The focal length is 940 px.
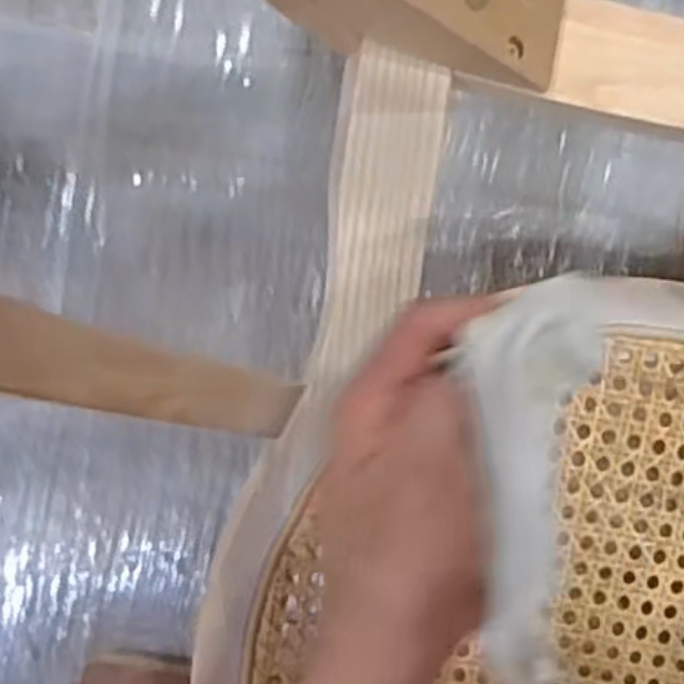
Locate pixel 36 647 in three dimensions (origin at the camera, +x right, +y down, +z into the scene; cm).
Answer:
(-18.6, 19.0, 59.8)

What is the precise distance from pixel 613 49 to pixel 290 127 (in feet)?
0.71

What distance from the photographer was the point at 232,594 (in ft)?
1.54

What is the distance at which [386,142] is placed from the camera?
18.51 inches

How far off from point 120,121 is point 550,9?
0.28m

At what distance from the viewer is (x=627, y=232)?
584 millimetres

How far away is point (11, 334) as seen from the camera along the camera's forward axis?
301mm

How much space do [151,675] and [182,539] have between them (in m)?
0.09

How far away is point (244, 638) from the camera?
470 millimetres

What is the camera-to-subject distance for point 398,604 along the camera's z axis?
30.9 cm

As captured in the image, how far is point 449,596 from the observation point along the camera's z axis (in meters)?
0.32

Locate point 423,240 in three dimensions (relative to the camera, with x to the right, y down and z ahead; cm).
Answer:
(4.1, -4.8, 47.4)

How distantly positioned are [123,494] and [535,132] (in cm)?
33.8

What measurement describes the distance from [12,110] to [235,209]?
14.4 centimetres

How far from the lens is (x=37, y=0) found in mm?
650

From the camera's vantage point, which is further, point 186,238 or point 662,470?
point 186,238

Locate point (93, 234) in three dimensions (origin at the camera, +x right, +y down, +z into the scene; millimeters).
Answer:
(-146, -61, 628)

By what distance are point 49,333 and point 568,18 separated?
12.09 inches

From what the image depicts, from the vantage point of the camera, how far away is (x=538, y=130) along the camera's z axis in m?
0.59

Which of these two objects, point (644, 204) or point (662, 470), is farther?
point (644, 204)
